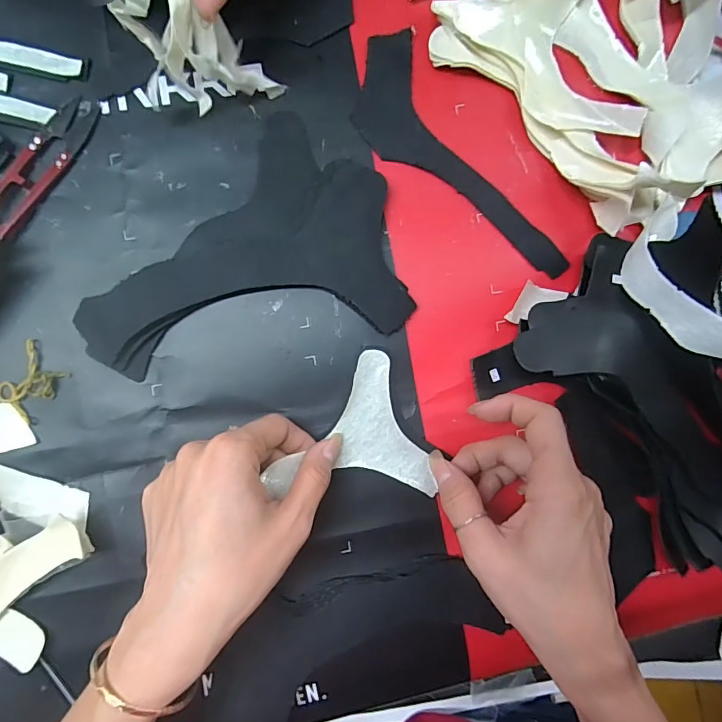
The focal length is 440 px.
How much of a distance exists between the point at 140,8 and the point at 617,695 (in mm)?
399

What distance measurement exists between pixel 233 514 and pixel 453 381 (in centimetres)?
15.2

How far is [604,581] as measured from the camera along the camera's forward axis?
21.2cm

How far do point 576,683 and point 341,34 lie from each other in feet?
1.24

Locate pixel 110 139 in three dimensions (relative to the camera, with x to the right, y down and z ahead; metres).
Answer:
(-0.153, -0.135, 0.269)

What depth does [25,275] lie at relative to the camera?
26.3 cm

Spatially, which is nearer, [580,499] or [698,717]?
[580,499]

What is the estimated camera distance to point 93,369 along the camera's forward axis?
26.4cm

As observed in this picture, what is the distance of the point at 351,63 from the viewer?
28.1cm

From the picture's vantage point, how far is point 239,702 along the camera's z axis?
0.26m

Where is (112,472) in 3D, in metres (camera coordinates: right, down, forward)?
(-0.150, 0.067, 0.266)

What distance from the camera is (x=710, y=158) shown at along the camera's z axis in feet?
0.92

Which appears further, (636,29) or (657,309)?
(636,29)

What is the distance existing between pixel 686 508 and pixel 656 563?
4.3 cm

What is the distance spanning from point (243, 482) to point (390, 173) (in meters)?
0.20

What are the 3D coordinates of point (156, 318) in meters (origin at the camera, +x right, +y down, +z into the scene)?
(-0.120, -0.025, 0.259)

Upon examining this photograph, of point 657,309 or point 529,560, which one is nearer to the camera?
point 529,560

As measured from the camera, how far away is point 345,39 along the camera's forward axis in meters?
0.28

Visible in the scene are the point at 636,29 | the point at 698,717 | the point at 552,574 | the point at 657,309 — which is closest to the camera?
the point at 552,574

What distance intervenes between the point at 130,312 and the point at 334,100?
0.599 feet

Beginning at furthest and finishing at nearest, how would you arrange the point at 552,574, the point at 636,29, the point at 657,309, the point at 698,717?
the point at 698,717 → the point at 636,29 → the point at 657,309 → the point at 552,574

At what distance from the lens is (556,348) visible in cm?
26.1

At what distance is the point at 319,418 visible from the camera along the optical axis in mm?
277
